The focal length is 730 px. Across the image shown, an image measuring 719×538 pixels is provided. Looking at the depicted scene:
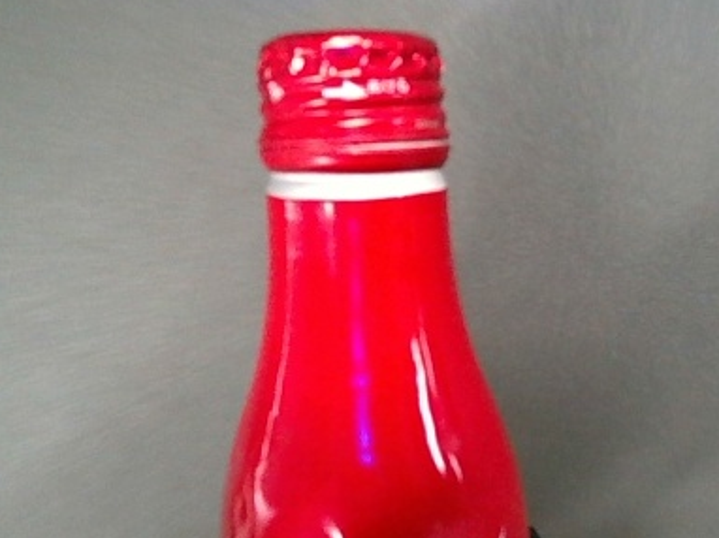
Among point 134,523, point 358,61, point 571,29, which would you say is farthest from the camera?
point 134,523

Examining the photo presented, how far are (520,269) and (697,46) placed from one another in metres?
0.063

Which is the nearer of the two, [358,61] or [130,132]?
[358,61]

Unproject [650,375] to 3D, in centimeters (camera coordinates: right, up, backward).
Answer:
(6.9, -2.5, -16.6)

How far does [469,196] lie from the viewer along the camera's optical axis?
6.52 inches

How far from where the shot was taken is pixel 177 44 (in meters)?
0.170

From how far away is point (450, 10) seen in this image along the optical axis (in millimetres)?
161

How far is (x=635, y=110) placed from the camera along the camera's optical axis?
159mm

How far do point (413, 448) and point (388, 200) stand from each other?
0.111ft

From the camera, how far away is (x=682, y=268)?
0.532 feet

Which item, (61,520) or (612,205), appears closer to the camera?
(612,205)

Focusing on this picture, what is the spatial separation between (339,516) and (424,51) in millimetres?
64

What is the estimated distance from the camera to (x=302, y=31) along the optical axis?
0.544ft

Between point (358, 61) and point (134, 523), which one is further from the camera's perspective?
point (134, 523)

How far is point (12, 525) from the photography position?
19.1 cm

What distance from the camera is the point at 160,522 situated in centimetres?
18.5

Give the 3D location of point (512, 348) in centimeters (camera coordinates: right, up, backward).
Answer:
(3.6, -1.9, -16.9)

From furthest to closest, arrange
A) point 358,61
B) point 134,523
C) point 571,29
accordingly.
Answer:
1. point 134,523
2. point 571,29
3. point 358,61

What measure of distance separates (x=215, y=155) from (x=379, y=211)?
0.085 meters

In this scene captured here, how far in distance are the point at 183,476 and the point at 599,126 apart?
0.429ft

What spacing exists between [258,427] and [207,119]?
9.0cm

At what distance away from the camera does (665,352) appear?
0.541 ft

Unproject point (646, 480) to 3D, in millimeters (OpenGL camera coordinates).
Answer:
(70, -52, -169)
